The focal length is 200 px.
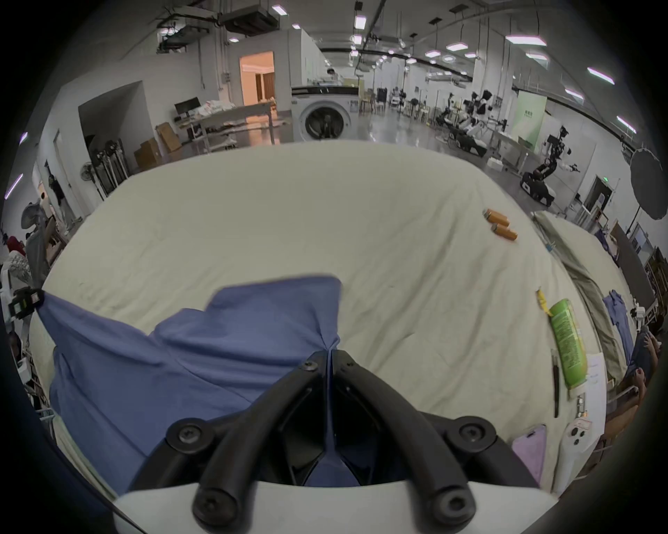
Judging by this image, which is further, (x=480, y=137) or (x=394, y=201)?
(x=480, y=137)

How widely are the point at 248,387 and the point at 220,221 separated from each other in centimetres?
32.5

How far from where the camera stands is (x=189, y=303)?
0.227 metres

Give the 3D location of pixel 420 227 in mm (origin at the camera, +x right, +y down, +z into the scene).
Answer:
(158, -74, 335)

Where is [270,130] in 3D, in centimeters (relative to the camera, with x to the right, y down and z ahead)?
(-63.8, -136.9, 160.2)

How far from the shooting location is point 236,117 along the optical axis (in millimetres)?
1321

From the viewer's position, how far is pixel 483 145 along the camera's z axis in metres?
2.846

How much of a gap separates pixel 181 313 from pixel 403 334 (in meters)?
0.279

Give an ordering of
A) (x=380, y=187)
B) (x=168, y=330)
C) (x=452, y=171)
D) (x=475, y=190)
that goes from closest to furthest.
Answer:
(x=168, y=330) → (x=380, y=187) → (x=475, y=190) → (x=452, y=171)

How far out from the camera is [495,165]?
2585 mm

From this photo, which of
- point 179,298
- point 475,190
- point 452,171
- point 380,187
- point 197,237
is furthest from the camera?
point 452,171

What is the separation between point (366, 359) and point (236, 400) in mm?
133

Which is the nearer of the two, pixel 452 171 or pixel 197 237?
pixel 197 237

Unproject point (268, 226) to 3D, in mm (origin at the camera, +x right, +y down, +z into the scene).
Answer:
(-115, -72, 329)

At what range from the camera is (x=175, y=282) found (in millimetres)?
248

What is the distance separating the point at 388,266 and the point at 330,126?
1976 millimetres

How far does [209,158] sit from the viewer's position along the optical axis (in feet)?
2.137

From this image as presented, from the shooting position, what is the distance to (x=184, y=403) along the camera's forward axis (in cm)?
10.7

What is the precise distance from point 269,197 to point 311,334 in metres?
0.338

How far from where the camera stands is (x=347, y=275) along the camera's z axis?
0.263 meters

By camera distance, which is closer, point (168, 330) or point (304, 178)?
point (168, 330)

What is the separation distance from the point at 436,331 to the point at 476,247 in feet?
0.688

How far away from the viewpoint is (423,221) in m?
0.347
